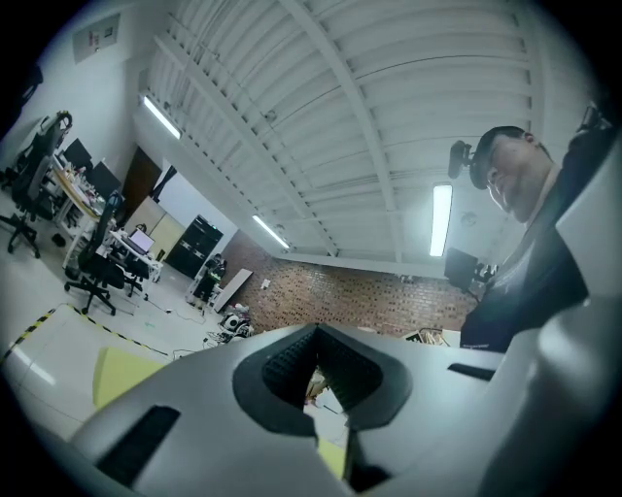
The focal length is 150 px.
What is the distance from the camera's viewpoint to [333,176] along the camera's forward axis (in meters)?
1.92

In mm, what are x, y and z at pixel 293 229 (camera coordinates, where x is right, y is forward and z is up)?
(-506, 3620, 522)

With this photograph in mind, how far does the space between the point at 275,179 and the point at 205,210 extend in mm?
7379

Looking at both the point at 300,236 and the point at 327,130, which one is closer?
the point at 327,130

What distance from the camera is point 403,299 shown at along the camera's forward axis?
223.0cm

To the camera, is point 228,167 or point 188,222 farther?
point 188,222

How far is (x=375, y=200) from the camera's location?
1.97m

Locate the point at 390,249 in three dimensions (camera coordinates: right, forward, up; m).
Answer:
(1.524, 2.771, 0.010)

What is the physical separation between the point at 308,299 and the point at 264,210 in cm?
235.1

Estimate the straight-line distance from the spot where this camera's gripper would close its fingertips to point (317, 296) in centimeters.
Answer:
322.1

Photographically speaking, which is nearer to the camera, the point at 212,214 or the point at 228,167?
the point at 228,167

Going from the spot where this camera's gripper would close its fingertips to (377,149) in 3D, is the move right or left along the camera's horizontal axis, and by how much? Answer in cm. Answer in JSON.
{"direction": "right", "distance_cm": 61.7}

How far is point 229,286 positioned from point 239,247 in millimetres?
2866

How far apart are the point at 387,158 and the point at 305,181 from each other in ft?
4.06

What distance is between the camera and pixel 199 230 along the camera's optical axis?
694.9cm

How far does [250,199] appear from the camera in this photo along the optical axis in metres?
3.22

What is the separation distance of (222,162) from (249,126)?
125.9cm

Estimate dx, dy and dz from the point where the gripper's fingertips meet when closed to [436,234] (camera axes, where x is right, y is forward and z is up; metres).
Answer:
(1.456, 1.350, 0.246)

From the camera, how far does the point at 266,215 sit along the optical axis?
353.9 cm

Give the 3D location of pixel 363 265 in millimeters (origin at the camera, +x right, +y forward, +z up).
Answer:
(1053, 3028, -320)

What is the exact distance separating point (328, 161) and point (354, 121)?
24.03 inches

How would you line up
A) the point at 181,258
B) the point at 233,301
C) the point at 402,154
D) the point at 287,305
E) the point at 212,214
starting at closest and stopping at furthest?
the point at 402,154
the point at 287,305
the point at 233,301
the point at 181,258
the point at 212,214

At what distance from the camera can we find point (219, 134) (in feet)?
6.10

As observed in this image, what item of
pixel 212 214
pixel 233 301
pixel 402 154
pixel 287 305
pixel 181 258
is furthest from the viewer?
pixel 212 214

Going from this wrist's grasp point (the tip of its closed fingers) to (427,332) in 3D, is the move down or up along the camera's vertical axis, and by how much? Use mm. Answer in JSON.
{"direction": "down", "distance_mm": 1002}

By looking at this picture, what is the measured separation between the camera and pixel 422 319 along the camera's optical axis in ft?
6.18

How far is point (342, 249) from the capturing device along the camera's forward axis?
11.573ft
